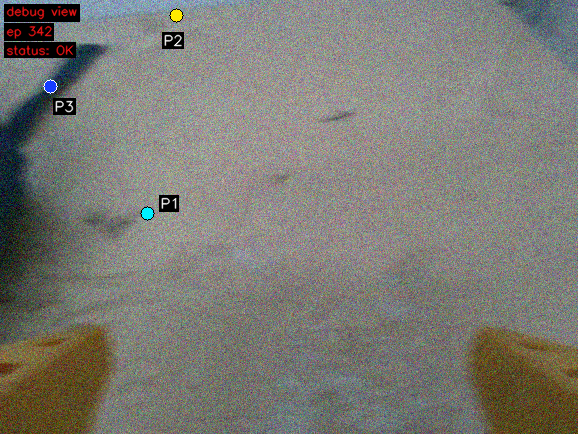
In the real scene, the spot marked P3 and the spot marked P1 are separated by 0.170 metres, point to point.
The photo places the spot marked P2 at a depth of 0.348 metres.
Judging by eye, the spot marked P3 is 0.276 metres from the camera.
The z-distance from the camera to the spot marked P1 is 0.197 metres.
